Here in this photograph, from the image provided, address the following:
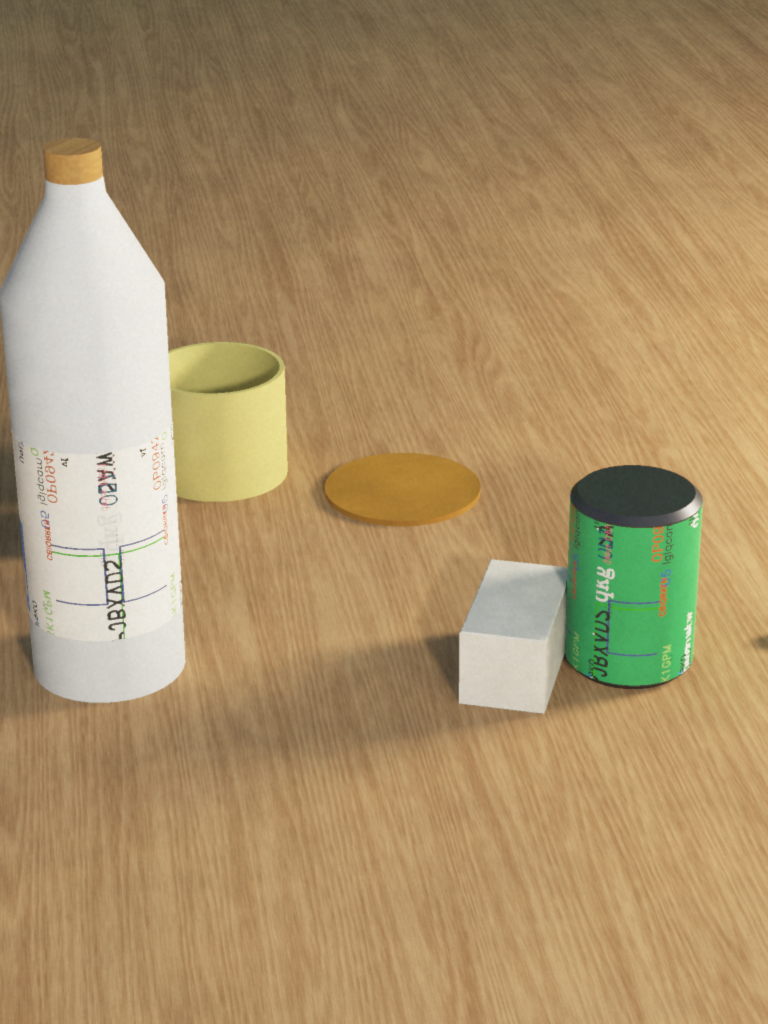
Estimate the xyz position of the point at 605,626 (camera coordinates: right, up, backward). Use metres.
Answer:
(0.124, -0.064, -1.238)

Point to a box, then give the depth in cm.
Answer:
[514, 637], 121.6 cm

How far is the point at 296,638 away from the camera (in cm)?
131.1

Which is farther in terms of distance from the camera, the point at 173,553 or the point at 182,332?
the point at 182,332

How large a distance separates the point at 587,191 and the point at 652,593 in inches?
35.23

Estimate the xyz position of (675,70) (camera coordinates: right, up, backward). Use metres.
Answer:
(0.319, 0.484, -2.419)

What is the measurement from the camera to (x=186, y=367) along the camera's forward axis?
152.0cm

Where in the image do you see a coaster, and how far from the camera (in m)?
(402,489), 1.481 m

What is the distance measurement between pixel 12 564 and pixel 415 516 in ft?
0.859

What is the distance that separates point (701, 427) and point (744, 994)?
63.1 centimetres

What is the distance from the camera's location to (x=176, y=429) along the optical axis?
4.789 feet

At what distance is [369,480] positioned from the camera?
4.901 ft

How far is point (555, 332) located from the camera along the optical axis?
174.0cm

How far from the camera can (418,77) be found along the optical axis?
240.2 cm

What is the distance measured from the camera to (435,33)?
8.429 ft

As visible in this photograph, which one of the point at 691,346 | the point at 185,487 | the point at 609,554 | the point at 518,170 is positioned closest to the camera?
the point at 609,554

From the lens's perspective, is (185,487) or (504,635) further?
(185,487)

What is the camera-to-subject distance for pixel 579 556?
1.235 m

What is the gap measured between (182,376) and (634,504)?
0.418 meters
